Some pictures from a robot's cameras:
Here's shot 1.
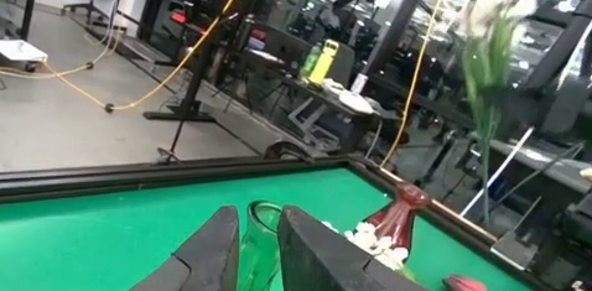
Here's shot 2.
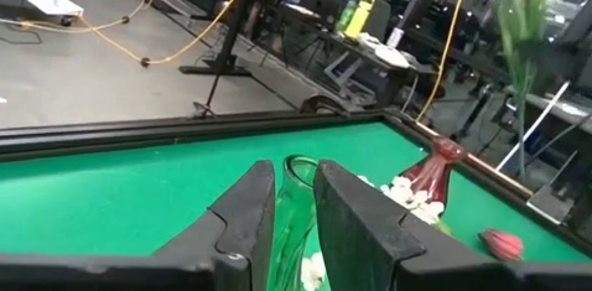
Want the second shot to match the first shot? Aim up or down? up
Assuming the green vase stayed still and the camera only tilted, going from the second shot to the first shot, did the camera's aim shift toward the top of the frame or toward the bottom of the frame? toward the top of the frame
